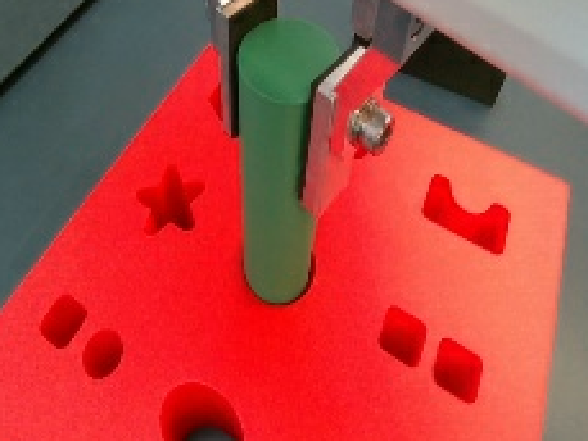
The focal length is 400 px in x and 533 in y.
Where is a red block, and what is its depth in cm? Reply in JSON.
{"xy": [417, 424], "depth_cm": 16.2}
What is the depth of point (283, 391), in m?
0.170
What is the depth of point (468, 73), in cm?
30.6
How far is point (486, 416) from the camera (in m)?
0.163
